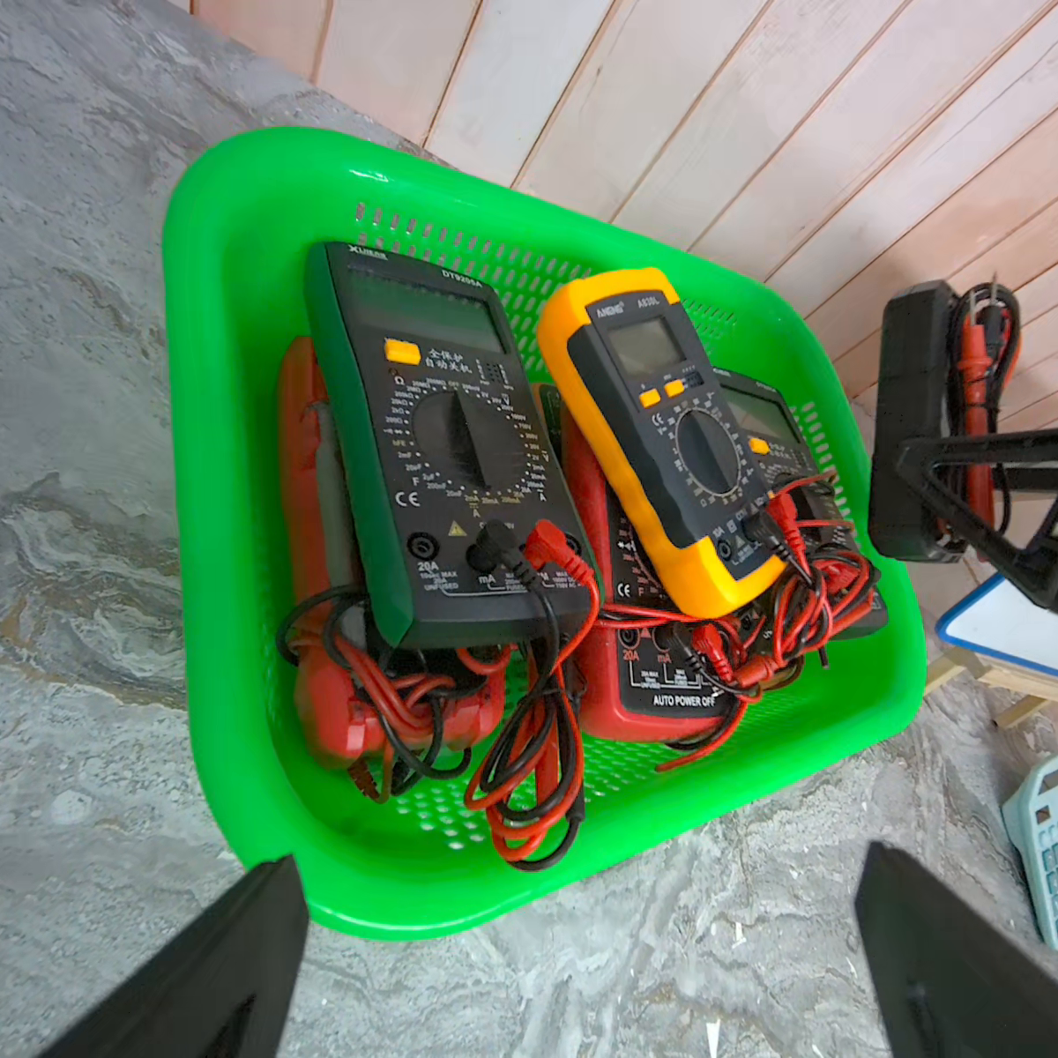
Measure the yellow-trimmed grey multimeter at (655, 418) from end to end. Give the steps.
Actual span ≈ 13.7 cm
Opposite edges: (584, 279), (749, 600)
Apparent span = √((749 - 584)² + (600 - 279)²) = 361 px
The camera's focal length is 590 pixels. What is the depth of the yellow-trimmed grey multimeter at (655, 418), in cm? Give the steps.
Depth = focal length · actual span / apparent span = 590 · 13.7 / 361 = 22.4 cm
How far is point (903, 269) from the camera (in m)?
0.51
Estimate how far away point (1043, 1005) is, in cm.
6.2
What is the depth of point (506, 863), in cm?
17.7
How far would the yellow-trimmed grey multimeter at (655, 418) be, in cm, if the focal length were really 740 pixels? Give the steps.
Depth = focal length · actual span / apparent span = 740 · 13.7 / 361 = 28.1 cm
